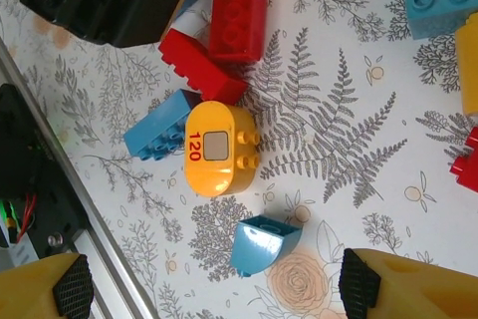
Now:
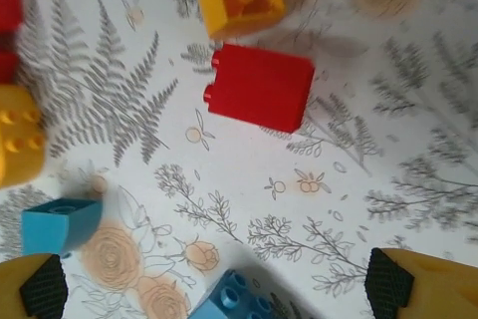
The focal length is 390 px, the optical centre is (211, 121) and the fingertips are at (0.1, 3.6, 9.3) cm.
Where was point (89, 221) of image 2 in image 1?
[290, 245]
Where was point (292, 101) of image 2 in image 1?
out of view
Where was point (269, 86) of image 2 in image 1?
out of view
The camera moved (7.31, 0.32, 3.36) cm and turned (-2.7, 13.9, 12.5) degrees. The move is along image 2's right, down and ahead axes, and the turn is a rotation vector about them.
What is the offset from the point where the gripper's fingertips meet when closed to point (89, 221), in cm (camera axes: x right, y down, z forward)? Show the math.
Match in image 1: (290, 245)
Lens distortion: small
With the camera's turn undone = (290, 245) rotated by (2.7, -13.9, -12.5) degrees = (217, 213)
Parallax in x = 217 - 89 = 128 px
Pixels from centre = 217 - 211 = 6 px
Depth = (focal length * move right - pixels from centre * move ahead) / parallax = (390 * 7.31 - 6 * 3.36) / 128 = (2850.9 - 20.16) / 128 = 2830.74 / 128 = 22.1 cm
Right of the camera = (x - centre x) * depth / focal length = (89 - 211) * 22.1 / 390 = -6.9 cm
Down from the camera = (y - centre y) * depth / focal length = (221 - 121) * 22.1 / 390 = 5.7 cm
Offset = (right, down, depth) - fingertips = (-6.9, 5.7, 22.1) - (0.1, 3.6, 9.3) = (-7.0, 2.1, 12.8) cm
Between the fingers? no
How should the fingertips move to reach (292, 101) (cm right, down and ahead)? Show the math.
Match in image 1: out of view, so can't triangulate
Estimated depth: about 16.1 cm
Right of the camera = (x - centre x) * depth / focal length = (292 - 211) * 16.1 / 390 = 3.3 cm
Down from the camera = (y - centre y) * depth / focal length = (101 - 121) * 16.1 / 390 = -0.8 cm
Offset = (right, down, depth) - fingertips = (3.3, -0.8, 16.1) - (0.1, 3.6, 9.3) = (3.2, -4.4, 6.8) cm
Between the fingers? no
